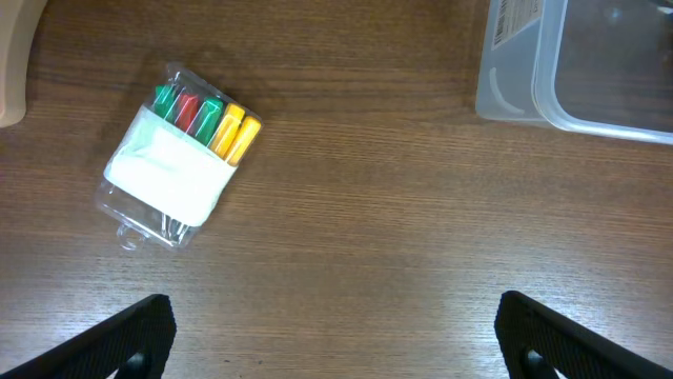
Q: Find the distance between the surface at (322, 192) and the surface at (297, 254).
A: 5.1cm.
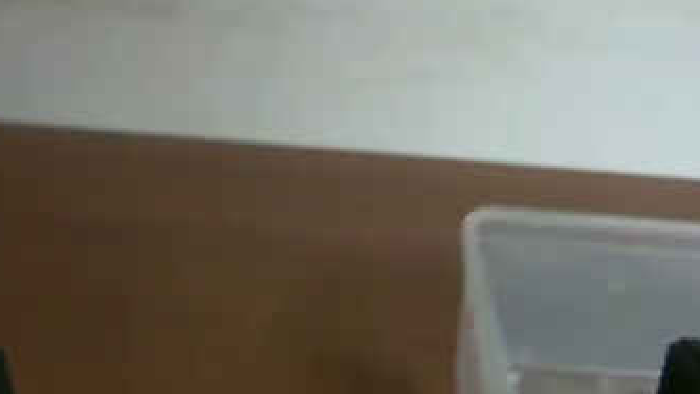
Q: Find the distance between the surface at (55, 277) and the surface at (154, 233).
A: 7.7cm.
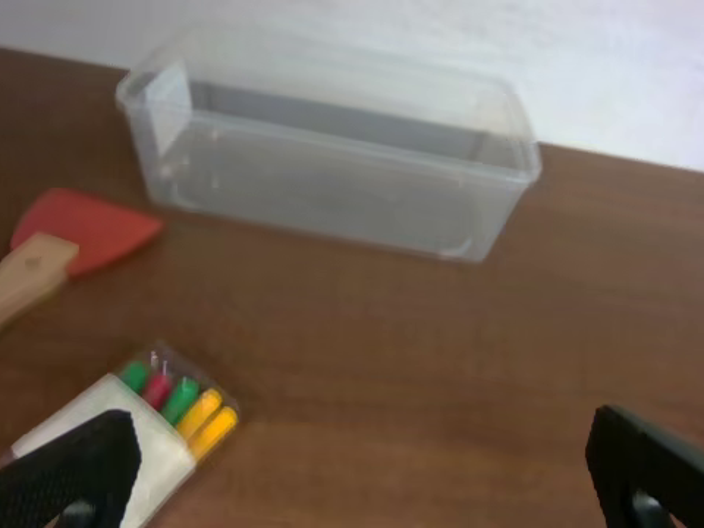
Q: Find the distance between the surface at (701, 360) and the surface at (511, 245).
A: 17.6cm.
